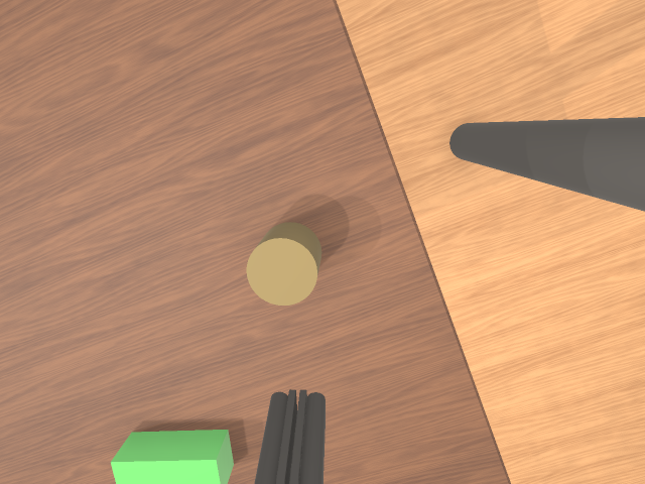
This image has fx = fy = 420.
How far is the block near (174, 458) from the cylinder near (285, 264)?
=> 18.1 cm
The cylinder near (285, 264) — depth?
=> 24.9 cm
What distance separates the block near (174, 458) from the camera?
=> 30.9 cm
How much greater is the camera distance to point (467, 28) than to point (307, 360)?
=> 65.4 cm
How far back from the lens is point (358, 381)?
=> 31.6 cm
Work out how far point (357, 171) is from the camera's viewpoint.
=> 27.4 cm
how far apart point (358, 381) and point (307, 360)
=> 4.2 cm
